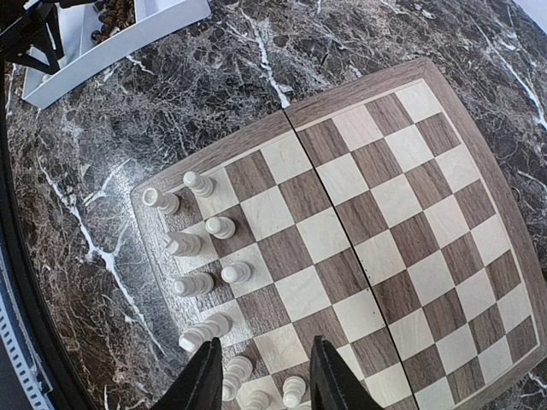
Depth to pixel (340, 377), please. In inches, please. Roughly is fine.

roughly 3 inches

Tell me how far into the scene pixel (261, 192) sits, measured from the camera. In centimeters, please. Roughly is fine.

roughly 21 centimeters

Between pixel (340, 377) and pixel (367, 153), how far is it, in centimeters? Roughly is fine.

roughly 17 centimeters

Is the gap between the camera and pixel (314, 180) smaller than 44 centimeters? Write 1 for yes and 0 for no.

1

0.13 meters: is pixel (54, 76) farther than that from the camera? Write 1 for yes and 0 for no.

1

